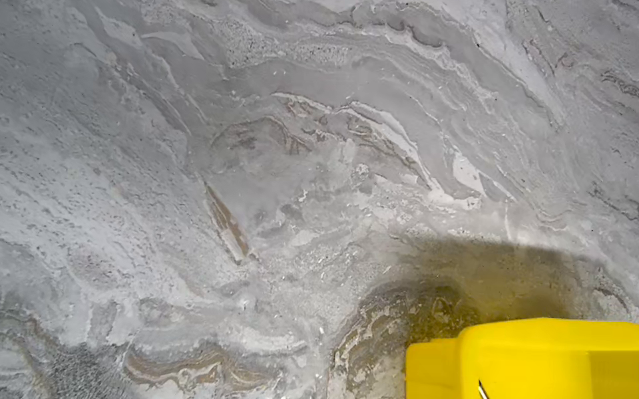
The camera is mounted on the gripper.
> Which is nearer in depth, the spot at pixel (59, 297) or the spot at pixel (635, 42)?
the spot at pixel (59, 297)
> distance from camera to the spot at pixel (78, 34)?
approx. 27.6cm
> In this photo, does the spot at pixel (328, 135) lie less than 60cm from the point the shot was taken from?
yes
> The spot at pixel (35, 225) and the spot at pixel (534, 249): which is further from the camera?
the spot at pixel (534, 249)
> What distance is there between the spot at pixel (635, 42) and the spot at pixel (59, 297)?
approx. 53.5cm
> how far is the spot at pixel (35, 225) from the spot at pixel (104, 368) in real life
approx. 8.1cm
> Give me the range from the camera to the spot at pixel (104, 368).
approx. 23.2cm
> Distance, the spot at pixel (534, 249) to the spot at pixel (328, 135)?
approx. 18.4cm
